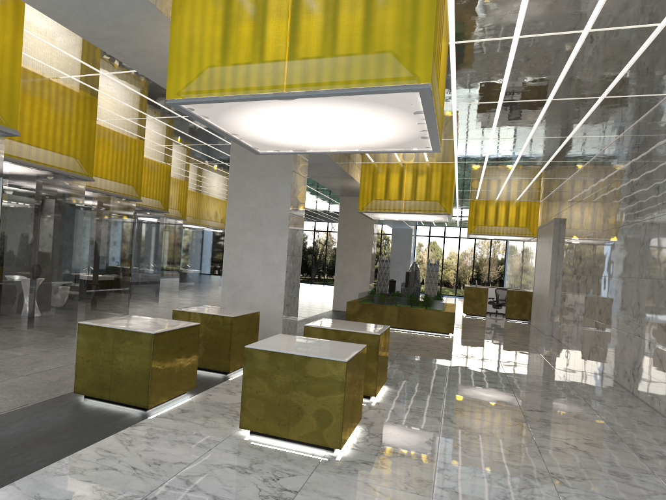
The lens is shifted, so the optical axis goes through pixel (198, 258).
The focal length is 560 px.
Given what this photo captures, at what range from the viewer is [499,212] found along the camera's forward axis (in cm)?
2774

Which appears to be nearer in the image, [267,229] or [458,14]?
[458,14]

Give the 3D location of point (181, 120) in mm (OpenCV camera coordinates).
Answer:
(-456, -3819, 15337)

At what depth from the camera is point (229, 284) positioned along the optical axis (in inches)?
539

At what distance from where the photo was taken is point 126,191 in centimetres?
1794

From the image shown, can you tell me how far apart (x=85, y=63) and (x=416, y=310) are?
14.2 meters

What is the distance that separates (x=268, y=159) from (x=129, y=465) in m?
9.05

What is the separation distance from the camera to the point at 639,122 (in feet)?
40.5

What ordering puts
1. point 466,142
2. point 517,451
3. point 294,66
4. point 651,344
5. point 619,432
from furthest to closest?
point 466,142 > point 651,344 > point 619,432 > point 517,451 > point 294,66

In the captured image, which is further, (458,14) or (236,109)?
(458,14)

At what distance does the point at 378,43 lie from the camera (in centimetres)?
585

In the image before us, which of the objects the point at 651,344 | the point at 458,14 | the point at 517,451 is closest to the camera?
the point at 517,451

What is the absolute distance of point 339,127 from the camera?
7669 millimetres

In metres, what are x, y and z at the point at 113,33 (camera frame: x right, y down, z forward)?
(-1.21, -3.24, 8.01)

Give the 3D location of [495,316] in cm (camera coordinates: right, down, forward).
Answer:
(1531, 296, 2855)

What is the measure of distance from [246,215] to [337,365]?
737cm

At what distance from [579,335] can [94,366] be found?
1560 cm

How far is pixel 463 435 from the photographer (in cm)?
778

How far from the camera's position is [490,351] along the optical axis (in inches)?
637

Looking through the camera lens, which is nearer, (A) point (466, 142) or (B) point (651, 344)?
(B) point (651, 344)

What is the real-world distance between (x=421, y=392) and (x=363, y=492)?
5215 mm

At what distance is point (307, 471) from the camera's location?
607cm

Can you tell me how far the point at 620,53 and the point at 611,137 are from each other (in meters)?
6.42
